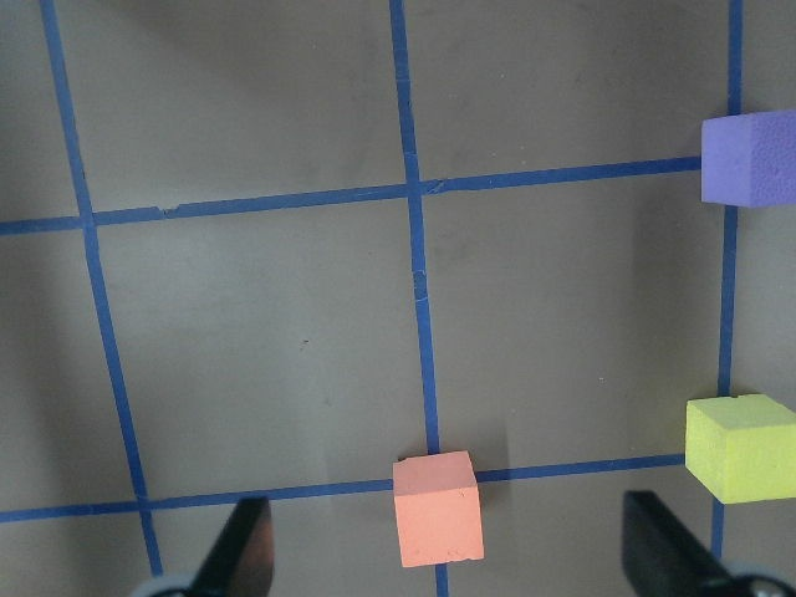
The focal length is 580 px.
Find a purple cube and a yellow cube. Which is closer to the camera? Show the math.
Purple cube: pixel (749, 156), depth ≈ 36.9 cm
Yellow cube: pixel (744, 448), depth ≈ 41.2 cm
Compare the depths: 36.9 < 41.2
Answer: purple cube
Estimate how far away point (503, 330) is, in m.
0.454
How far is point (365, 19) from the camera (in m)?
0.403
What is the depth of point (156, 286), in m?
0.443
